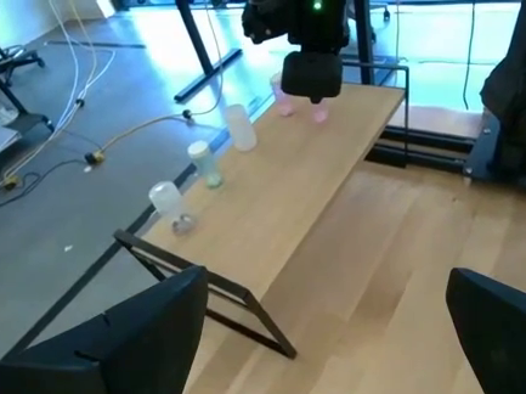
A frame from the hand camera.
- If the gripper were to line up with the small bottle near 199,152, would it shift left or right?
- For the small bottle near 199,152, it's left.
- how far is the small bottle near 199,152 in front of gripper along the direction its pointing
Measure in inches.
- Around 15 in to go.
